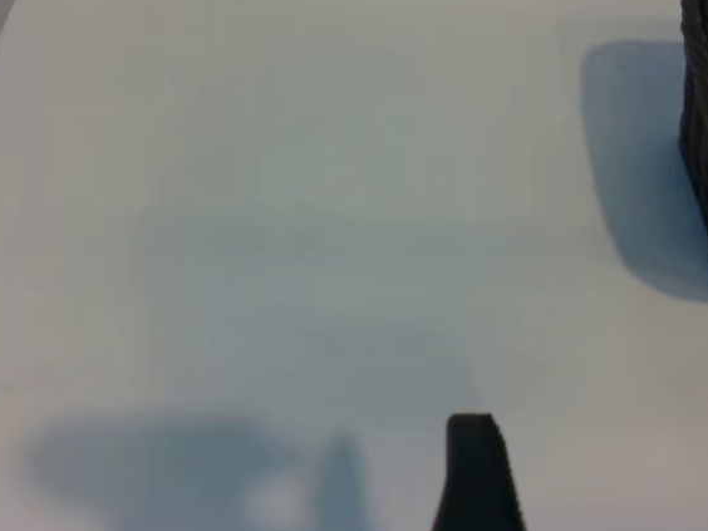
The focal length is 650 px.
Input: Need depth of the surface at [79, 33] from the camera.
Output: 0.479 m
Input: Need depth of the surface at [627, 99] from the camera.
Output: 0.458 m
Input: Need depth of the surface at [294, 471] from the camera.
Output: 0.314 m
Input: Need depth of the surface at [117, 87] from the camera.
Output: 0.450 m
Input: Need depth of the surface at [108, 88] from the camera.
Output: 0.449 m
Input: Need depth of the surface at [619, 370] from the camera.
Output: 0.346 m
